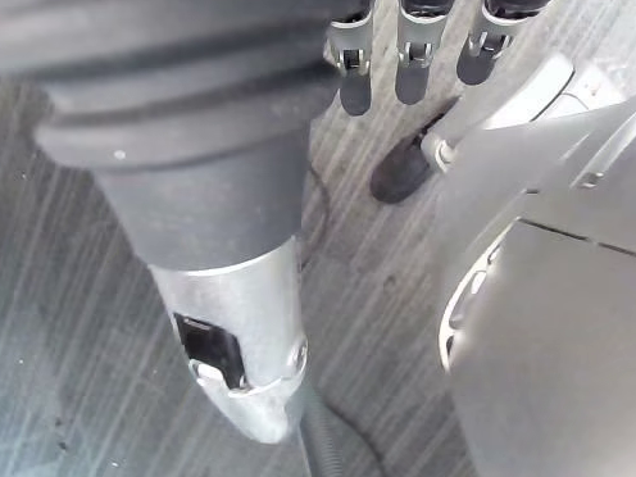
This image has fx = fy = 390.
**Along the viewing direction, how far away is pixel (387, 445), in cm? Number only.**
71

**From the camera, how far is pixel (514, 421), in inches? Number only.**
4

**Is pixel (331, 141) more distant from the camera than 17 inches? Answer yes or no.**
yes

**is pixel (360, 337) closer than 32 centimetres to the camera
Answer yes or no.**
no

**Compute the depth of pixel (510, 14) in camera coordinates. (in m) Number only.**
0.12

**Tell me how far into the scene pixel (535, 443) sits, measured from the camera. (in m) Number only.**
0.08

